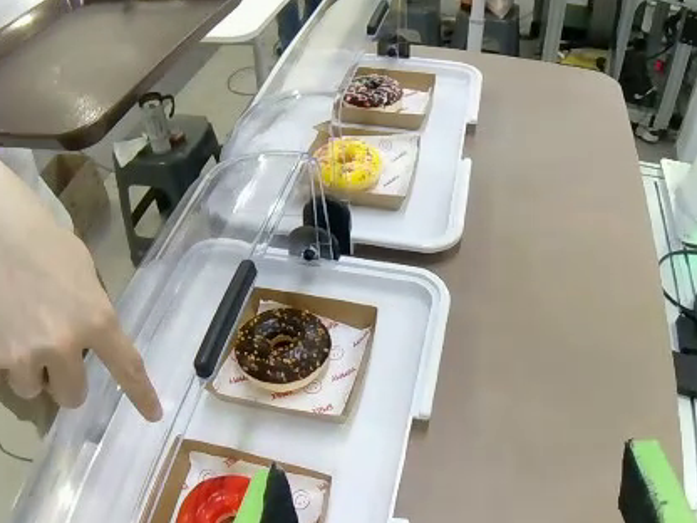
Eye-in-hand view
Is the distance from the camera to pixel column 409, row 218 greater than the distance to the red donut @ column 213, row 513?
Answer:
yes
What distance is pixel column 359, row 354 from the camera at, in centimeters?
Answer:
59.3 cm
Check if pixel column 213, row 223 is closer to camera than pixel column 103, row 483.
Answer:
no
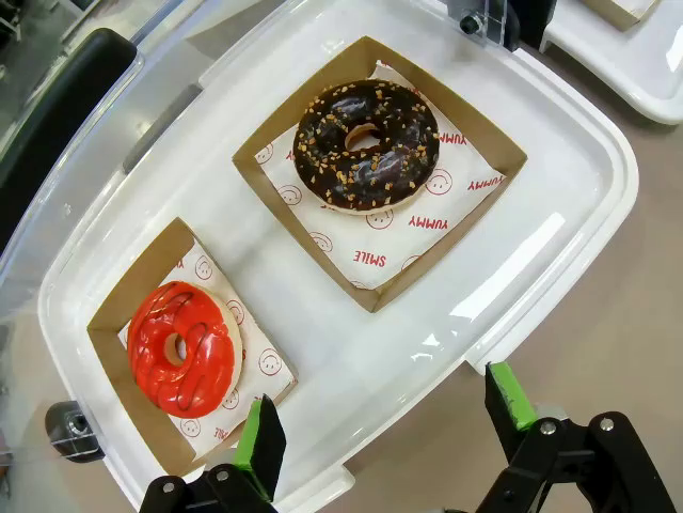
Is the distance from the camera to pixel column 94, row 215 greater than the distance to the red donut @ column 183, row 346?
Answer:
yes
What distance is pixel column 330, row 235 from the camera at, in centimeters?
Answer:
25.2 cm
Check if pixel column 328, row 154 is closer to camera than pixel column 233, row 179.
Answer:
yes
